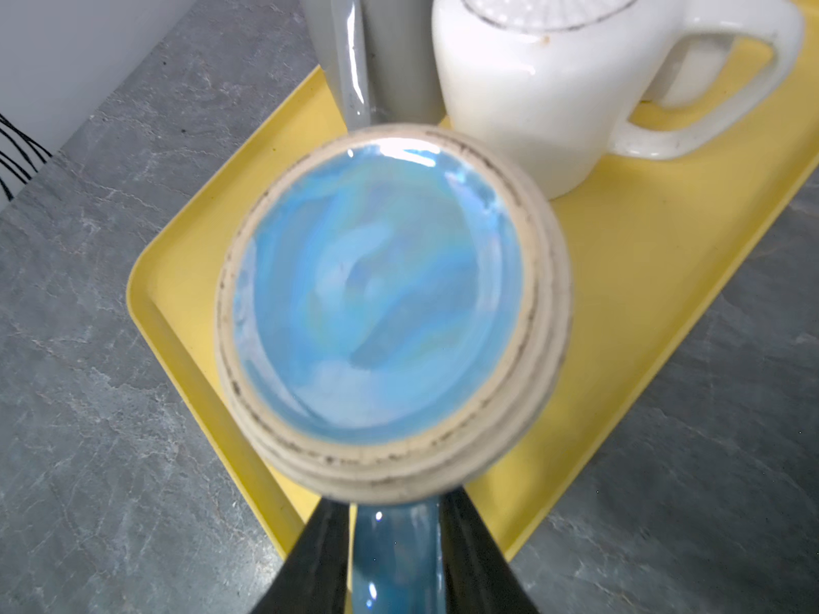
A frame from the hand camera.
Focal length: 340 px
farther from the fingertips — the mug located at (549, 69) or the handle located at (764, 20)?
handle
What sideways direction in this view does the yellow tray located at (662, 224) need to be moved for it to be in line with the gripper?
left
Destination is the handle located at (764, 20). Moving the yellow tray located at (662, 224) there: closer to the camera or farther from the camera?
closer
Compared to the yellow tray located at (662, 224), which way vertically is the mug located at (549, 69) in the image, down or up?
up
